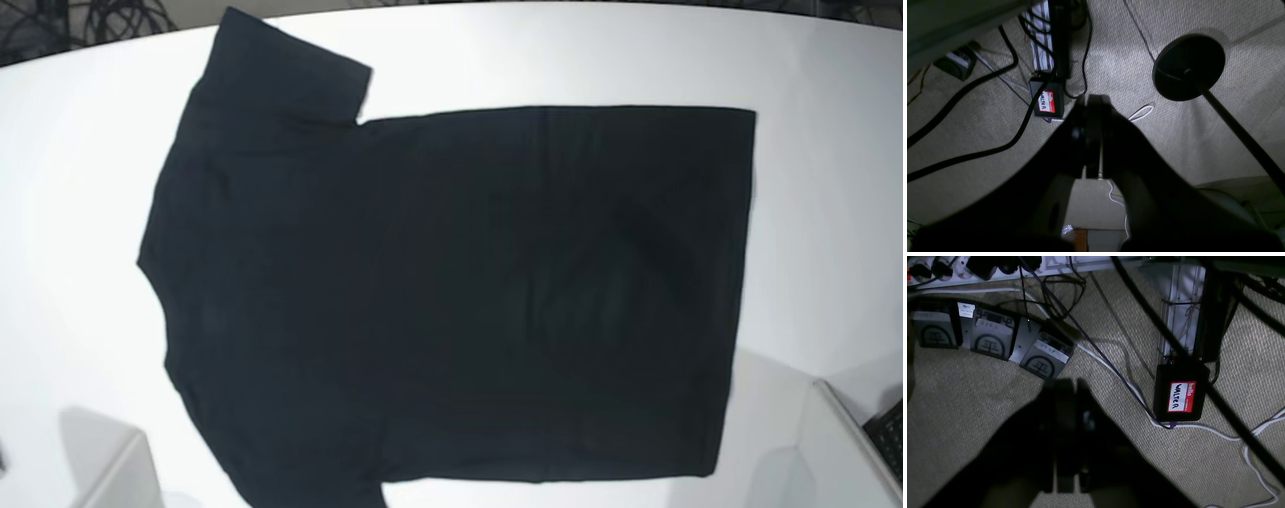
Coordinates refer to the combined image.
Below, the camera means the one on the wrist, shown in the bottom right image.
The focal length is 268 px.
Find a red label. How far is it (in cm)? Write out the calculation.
Pixel: (1180, 396)
Edges: (1169, 395), (1193, 398)
Apparent size = √((1193 - 1169)² + (398 - 395)²) = 24 px
Actual size ≈ 4.8 cm
Depth = focal length · actual size / apparent size = 268 · 4.8 / 24 = 53.6 cm
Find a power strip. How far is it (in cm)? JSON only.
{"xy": [963, 267], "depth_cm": 43.1}
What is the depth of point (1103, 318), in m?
0.559
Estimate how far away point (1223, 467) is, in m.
0.739
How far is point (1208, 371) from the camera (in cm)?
51.3
